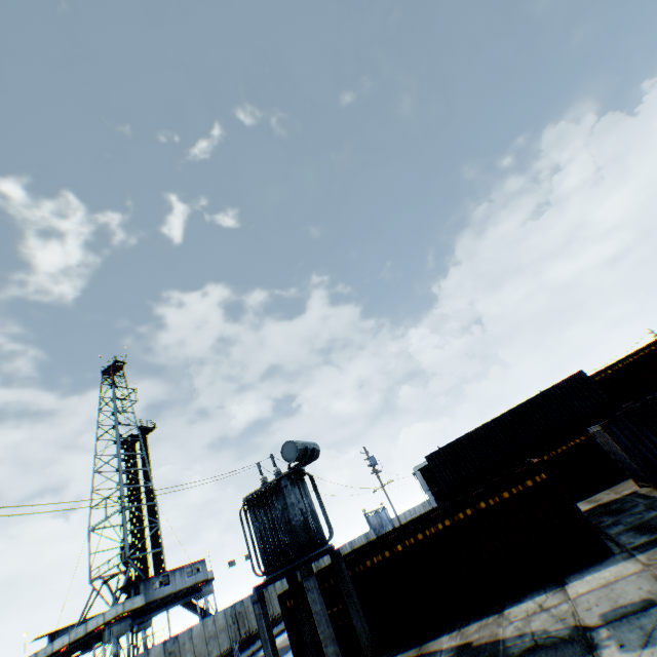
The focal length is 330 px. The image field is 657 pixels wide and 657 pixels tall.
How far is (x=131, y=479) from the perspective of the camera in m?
40.9

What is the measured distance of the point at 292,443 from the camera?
12.7m

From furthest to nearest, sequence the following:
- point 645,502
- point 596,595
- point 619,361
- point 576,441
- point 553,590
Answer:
point 619,361 → point 576,441 → point 645,502 → point 553,590 → point 596,595

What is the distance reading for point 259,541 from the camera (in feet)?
40.4

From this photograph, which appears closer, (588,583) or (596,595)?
(596,595)

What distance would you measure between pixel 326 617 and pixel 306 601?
4391mm

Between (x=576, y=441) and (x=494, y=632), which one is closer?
(x=494, y=632)

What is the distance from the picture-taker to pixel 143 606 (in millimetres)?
27016

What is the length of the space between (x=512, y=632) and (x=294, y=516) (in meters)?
7.04

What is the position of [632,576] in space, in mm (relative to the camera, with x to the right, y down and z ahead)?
(7659, 6238, 8266)

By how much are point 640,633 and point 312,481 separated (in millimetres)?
9157

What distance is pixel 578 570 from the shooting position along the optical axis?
400 inches

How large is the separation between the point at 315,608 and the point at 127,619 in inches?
1089

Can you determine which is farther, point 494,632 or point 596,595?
point 494,632

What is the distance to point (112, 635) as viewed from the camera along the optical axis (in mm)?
25641

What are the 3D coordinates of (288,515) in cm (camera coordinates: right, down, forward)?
(-145, 689, 1208)

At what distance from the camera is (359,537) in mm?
54750

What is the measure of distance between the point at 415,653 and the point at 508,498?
5734 millimetres

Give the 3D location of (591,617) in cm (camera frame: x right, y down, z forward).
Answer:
(600, 659, 749)

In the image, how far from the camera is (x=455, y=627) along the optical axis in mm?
10688

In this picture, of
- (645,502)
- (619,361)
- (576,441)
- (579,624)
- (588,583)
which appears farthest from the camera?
(619,361)

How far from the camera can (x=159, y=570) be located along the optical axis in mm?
34688

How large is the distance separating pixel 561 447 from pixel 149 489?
138 feet
